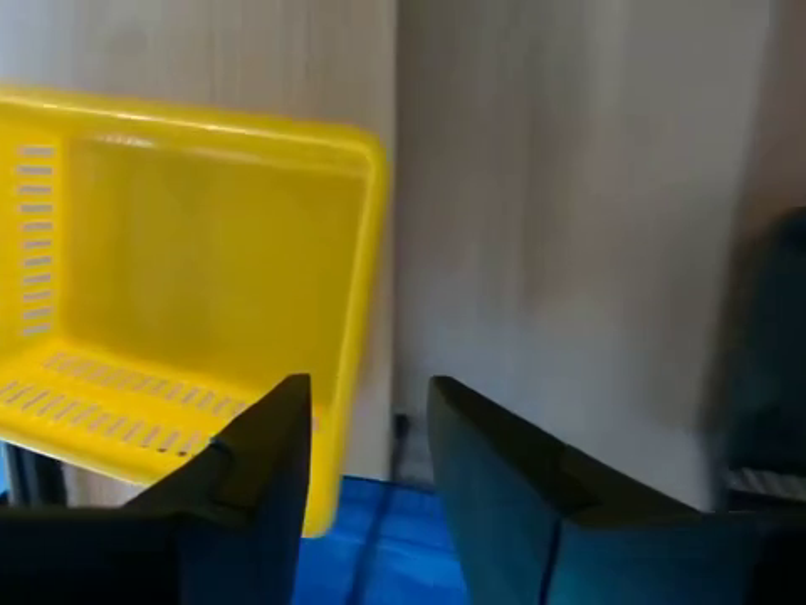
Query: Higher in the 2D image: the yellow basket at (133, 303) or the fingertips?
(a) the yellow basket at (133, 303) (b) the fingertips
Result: a
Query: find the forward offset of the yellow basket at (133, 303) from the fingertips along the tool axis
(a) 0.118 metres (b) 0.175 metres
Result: a
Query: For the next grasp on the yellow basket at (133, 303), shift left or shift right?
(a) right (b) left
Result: b
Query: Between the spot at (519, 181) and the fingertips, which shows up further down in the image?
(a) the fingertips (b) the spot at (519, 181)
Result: a
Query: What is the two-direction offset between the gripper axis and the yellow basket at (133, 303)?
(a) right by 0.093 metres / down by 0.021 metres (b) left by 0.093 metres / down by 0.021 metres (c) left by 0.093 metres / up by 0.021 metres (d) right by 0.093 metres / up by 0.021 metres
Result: b
